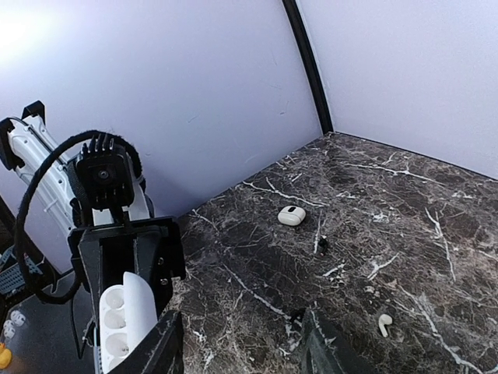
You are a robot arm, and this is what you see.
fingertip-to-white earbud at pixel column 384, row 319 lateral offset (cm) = right: 18
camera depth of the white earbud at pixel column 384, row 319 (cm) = 28
